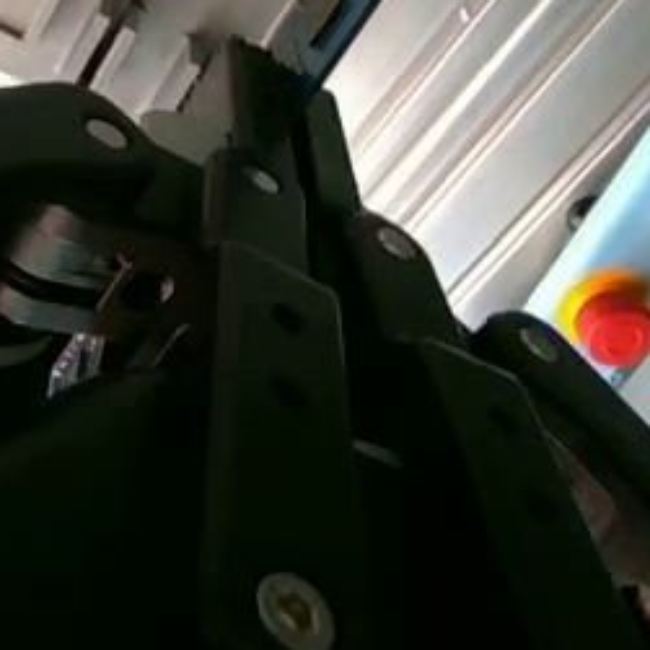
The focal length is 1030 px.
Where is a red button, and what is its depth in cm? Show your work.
Location: (620, 330)
Endpoints: (605, 293), (633, 362)
Size in pixels = sqrt((633 - 605)**2 + (362 - 293)**2) = 74 px
Actual size ~ 2.9 cm
Depth = focal length * actual size / size in pixels = 1030 * 2.9 / 74 = 40.4 cm
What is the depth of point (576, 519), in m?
0.086
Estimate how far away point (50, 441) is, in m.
0.078
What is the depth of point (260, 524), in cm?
7.1
